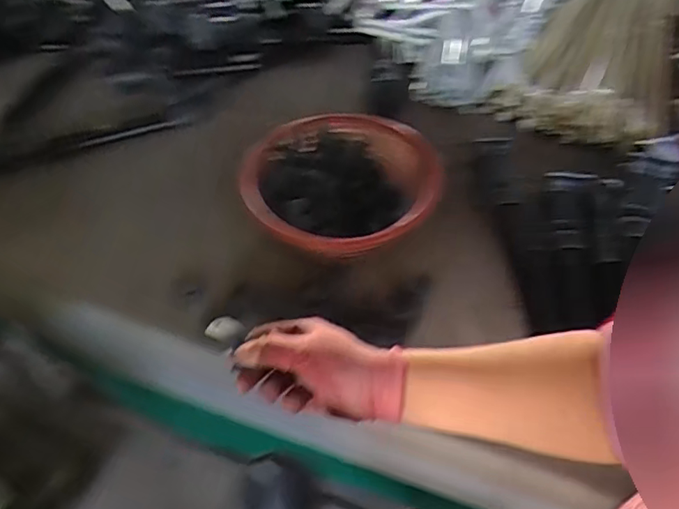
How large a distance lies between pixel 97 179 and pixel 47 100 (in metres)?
0.679

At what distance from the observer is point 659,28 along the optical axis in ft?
4.327

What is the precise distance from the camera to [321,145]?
91.6 centimetres

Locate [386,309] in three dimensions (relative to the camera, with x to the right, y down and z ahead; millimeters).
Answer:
(67, 78, 759)

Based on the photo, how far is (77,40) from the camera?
1343mm

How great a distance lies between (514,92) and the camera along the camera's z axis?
3.389 ft

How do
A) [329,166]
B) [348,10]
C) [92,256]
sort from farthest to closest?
1. [348,10]
2. [92,256]
3. [329,166]

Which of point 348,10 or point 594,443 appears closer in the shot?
point 594,443

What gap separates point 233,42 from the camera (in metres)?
1.142

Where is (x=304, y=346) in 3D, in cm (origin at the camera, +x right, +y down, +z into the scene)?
(-2.9, 7.4, 42.9)

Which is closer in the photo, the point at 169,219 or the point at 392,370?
the point at 392,370

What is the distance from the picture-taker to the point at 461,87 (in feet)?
3.531

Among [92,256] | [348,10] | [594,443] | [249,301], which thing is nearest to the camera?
[594,443]

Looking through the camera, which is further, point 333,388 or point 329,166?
point 329,166

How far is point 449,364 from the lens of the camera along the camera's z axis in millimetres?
420

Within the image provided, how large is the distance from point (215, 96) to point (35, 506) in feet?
3.282

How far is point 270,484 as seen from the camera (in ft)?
1.257

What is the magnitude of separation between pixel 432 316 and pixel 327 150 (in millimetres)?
348

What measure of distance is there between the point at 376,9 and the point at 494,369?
101.8 cm

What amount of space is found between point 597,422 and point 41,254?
3.248 ft

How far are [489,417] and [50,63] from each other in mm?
1415

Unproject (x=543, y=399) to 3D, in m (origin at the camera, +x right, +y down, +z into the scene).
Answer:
(0.156, 0.110, 0.404)

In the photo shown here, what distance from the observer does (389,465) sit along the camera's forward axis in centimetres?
73.7
